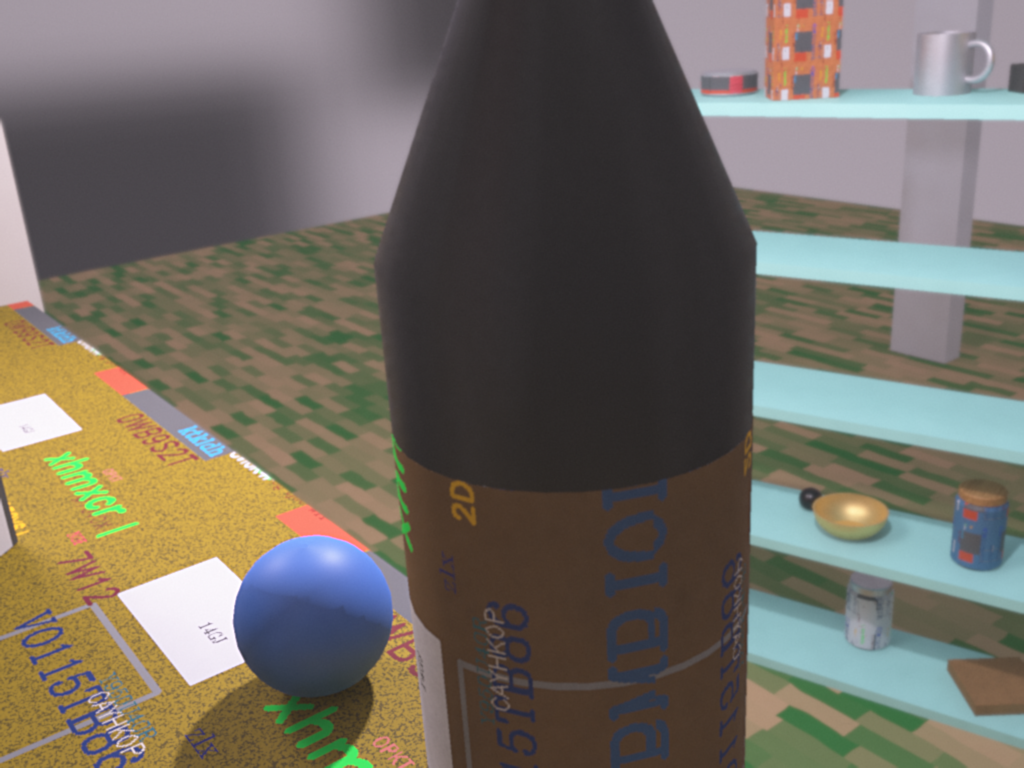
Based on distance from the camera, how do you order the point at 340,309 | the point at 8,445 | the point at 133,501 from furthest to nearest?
the point at 340,309
the point at 8,445
the point at 133,501

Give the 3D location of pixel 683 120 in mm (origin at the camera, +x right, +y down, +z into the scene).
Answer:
(30, -47, 184)

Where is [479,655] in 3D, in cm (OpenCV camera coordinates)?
(-0.6, 5.4, 20.5)

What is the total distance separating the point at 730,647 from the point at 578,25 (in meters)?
0.13

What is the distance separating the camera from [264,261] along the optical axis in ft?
15.66

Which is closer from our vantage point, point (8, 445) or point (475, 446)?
point (475, 446)

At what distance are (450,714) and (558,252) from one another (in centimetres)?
10.4

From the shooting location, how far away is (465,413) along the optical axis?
186 mm

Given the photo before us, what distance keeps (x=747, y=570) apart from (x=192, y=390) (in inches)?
124.28

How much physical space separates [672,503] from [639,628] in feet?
0.09

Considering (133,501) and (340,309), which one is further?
(340,309)

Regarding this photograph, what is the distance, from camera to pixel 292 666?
0.35 meters

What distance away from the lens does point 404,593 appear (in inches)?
17.24

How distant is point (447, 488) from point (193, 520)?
1.155ft

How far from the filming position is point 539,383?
17.9 centimetres

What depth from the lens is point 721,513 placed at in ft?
0.66

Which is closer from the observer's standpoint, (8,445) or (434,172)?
(434,172)

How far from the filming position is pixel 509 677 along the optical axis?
0.667ft

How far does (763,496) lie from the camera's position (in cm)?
180.2

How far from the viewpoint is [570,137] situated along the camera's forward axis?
174 mm

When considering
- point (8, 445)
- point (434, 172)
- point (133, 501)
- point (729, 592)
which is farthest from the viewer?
point (8, 445)

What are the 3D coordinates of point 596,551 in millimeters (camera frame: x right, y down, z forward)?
(15, 31, 190)

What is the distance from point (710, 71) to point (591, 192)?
1.49 m
